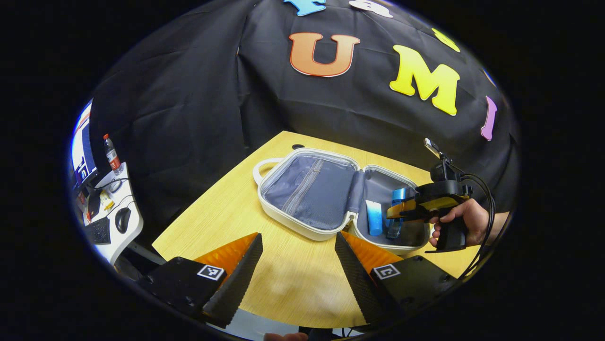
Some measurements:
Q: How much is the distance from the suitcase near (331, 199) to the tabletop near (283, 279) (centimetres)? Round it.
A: 22cm.
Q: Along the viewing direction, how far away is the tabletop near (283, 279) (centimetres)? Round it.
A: 21cm.
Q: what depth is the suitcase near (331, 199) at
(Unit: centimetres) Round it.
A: 33cm.
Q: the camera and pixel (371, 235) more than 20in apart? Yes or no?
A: No.
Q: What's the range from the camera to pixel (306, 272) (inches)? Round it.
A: 9in.
